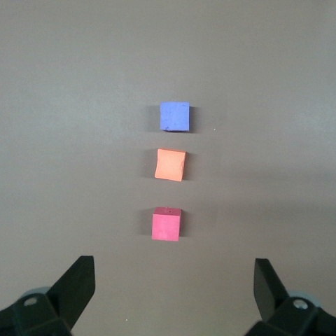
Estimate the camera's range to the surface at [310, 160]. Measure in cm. Approx. 61.7 centimetres
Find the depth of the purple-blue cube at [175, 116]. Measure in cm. Approx. 57.8 centimetres
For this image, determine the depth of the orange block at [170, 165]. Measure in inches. Approx. 23.6 inches
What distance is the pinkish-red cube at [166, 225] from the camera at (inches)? Approx. 23.9 inches
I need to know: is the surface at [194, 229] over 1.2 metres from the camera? No
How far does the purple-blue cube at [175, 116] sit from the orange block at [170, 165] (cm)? Approx. 10.6 centimetres
